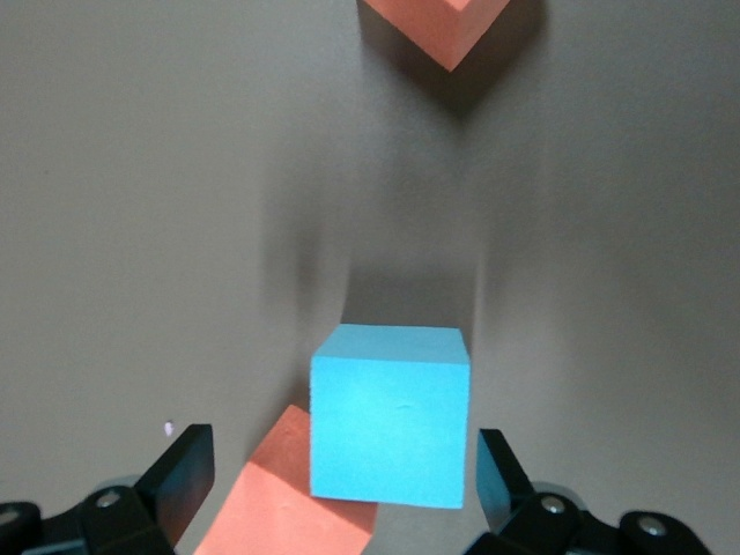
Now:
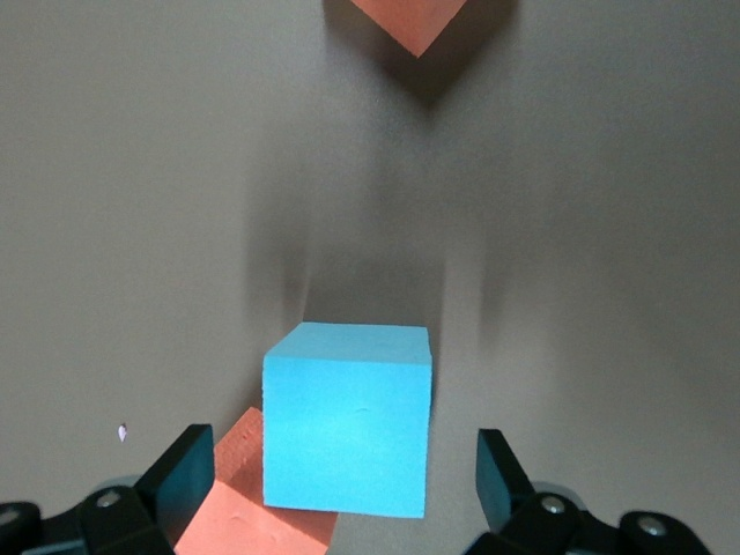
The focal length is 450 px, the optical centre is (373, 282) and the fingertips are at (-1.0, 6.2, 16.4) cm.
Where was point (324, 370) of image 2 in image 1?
[368, 369]
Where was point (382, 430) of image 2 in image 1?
[422, 426]
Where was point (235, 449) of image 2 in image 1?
[280, 444]
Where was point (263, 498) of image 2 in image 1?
[309, 489]
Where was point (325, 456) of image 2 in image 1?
[369, 450]
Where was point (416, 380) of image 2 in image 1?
[455, 379]
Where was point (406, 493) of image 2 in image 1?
[445, 484]
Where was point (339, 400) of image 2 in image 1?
[383, 398]
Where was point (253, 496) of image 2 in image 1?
[301, 487]
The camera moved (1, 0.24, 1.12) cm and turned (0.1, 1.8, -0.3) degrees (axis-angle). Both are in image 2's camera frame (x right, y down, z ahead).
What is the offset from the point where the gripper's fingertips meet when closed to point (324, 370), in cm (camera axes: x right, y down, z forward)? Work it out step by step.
Same point in image 1: (368, 369)
Lens distortion: small
Corrected for the turn = (368, 369) rotated by (-0.1, -1.8, 0.3) degrees = (353, 370)
Disparity in x = 353 − 324 = 29 px
Pixels from centre = 353 − 373 = -20 px
Depth = (focal length × move right − pixels from centre × move ahead) ÷ disparity = (450 × 1 − (-20) × 1.12) ÷ 29 = (450 − (-22.4)) ÷ 29 = 472.4 ÷ 29 = 16.3 cm
Right of the camera = (x − centre x) × depth ÷ focal length = (324 − 373) × 16.3 ÷ 450 = -1.8 cm
Down from the camera = (y − centre y) × depth ÷ focal length = (370 − 282) × 16.3 ÷ 450 = 3.2 cm
Offset = (right, down, depth) − fingertips = (-1.8, 3.2, 16.3) − (-1.0, 6.2, 16.4) = (-0.8, -3.0, -0.1) cm
If I closed now, would that point be between the fingertips? no
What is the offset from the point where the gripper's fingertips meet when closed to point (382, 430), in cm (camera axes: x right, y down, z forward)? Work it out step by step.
Same point in image 1: (422, 426)
Lens distortion: small
Corrected for the turn = (422, 426) rotated by (-0.1, -1.8, 0.3) degrees = (407, 427)
Disparity in x = 407 − 382 = 25 px
Pixels from centre = 407 − 373 = 34 px
Depth = (focal length × move right − pixels from centre × move ahead) ÷ disparity = (450 × 1 − 34 × 1.12) ÷ 25 = (450 − 38.08) ÷ 25 = 411.92 ÷ 25 = 16.5 cm
Right of the camera = (x − centre x) × depth ÷ focal length = (382 − 373) × 16.5 ÷ 450 = 0.3 cm
Down from the camera = (y − centre y) × depth ÷ focal length = (430 − 282) × 16.5 ÷ 450 = 5.4 cm
Offset = (right, down, depth) − fingertips = (0.3, 5.4, 16.5) − (-1.0, 6.2, 16.4) = (1.3, -0.8, 0.1) cm
If I closed now, would that point be between the fingertips? yes
